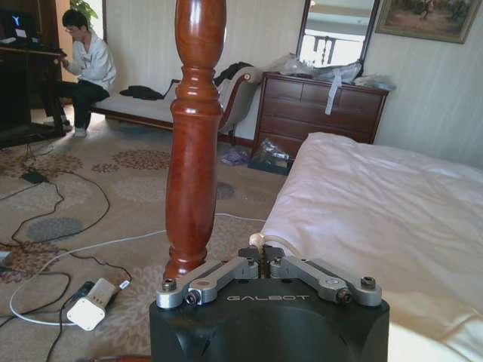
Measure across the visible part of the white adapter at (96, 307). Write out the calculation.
Real size ≈ 8.9 cm
Edges: (85, 296), (104, 314)
Size in the image = √((104 - 85)² + (314 - 296)²) = 26 px
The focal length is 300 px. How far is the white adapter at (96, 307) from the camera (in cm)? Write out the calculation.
Depth = focal length × real size / size in the image = 300 × 8.9 / 26 = 102.7 cm
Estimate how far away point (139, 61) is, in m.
3.660
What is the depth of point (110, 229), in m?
1.583
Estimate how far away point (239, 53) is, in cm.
333.7
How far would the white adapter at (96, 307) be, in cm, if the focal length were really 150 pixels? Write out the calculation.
Depth = focal length × real size / size in the image = 150 × 8.9 / 26 = 51.3 cm
